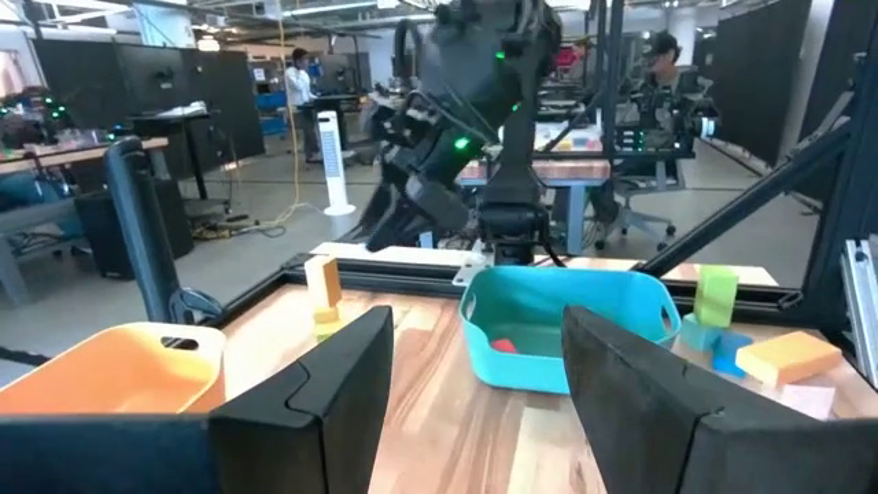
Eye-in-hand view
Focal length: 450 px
the orange block at (785, 358) major axis length (millimeters): 63
